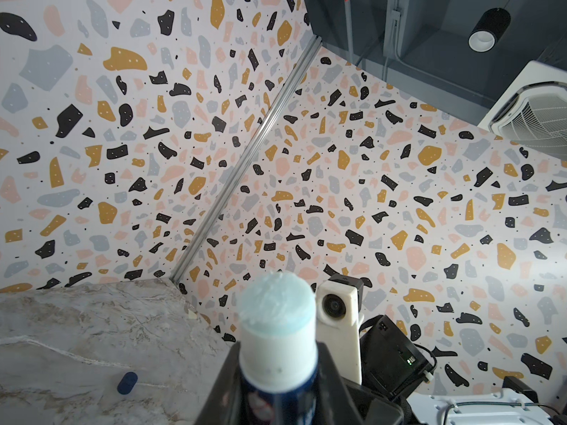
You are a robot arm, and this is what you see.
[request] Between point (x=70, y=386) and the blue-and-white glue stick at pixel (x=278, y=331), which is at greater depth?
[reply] point (x=70, y=386)
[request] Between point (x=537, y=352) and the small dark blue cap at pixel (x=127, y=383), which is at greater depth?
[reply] point (x=537, y=352)
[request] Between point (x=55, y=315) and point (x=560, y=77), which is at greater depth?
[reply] point (x=560, y=77)
